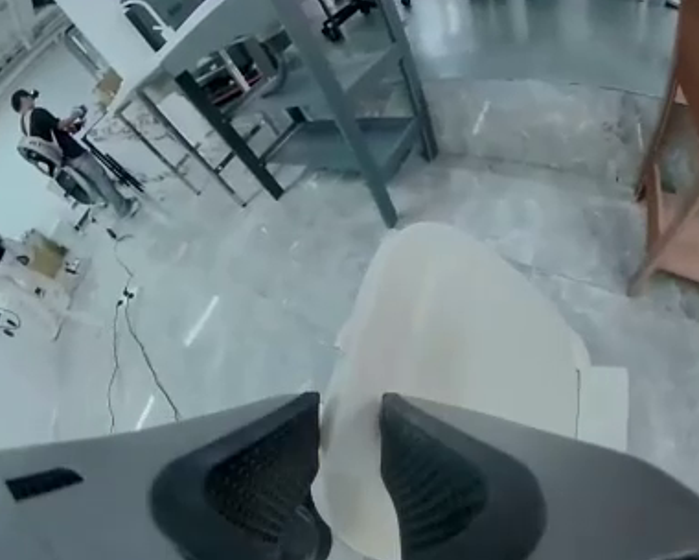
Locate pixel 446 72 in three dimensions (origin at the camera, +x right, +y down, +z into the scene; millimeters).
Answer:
(300, -640, 713)

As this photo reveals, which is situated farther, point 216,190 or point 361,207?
point 216,190

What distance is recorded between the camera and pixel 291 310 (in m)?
0.911

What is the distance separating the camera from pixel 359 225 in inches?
37.90

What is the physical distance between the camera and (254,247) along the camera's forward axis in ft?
3.787

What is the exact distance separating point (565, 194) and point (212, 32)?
1050mm

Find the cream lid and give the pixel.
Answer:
(473, 332)

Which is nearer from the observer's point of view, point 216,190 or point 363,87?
point 363,87

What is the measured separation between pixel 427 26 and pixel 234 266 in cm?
141.4

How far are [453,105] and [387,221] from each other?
433 mm

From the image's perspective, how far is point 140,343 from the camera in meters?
1.199

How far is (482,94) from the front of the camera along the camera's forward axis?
0.669 metres

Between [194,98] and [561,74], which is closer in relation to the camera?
[561,74]

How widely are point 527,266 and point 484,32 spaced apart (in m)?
0.911

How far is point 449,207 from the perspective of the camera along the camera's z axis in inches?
33.16

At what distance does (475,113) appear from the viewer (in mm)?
738

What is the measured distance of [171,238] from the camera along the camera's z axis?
158.5 centimetres

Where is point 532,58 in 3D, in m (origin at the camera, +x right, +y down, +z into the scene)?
(0.545, -0.653, 0.596)
